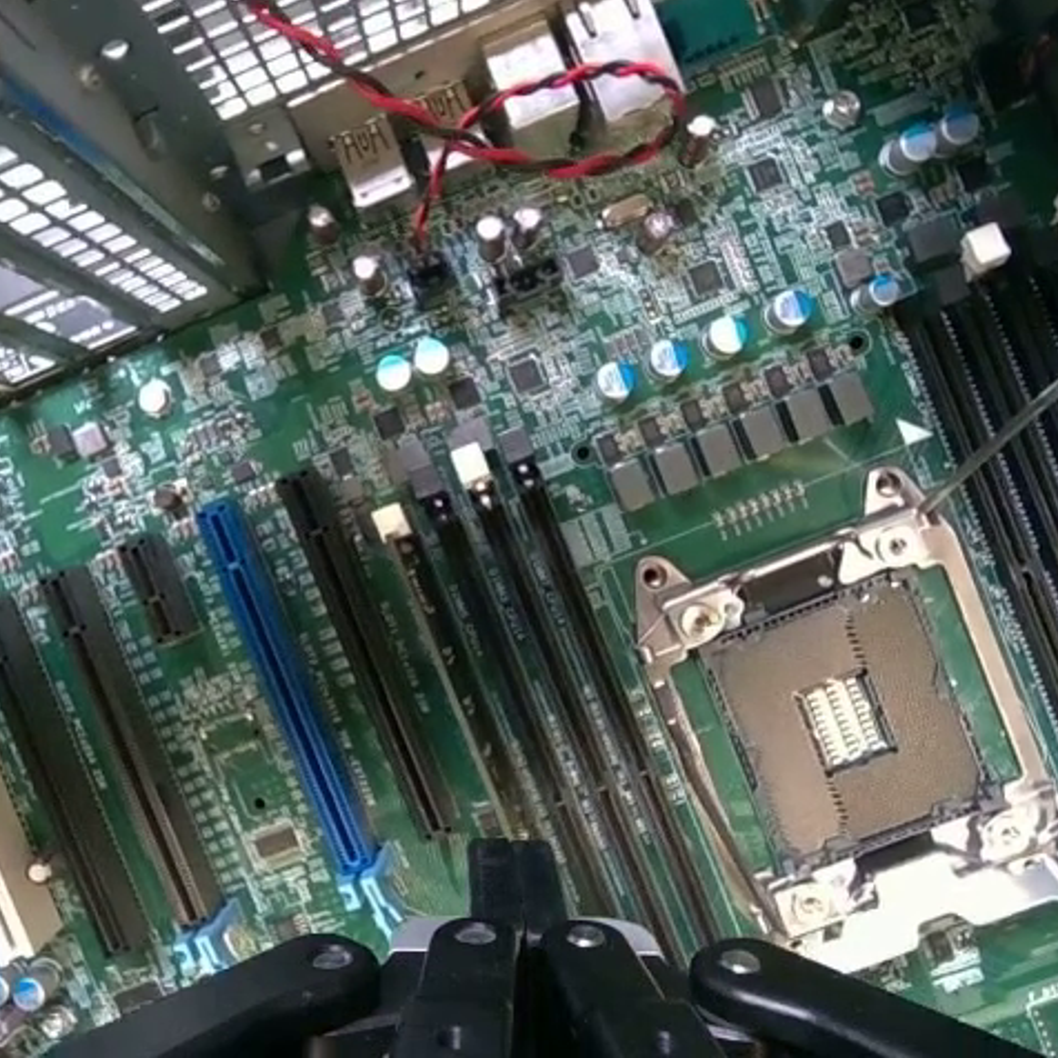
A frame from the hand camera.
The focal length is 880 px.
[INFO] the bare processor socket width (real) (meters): 0.079
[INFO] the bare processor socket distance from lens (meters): 0.201
